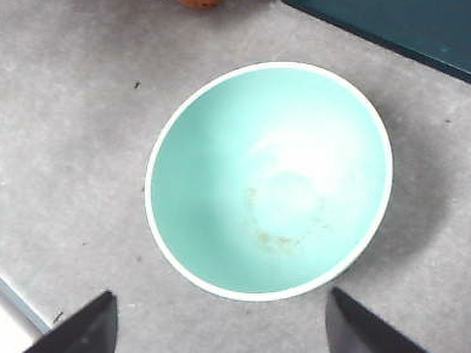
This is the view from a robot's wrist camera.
* **the bowl width, estimated (centimeters):** 12
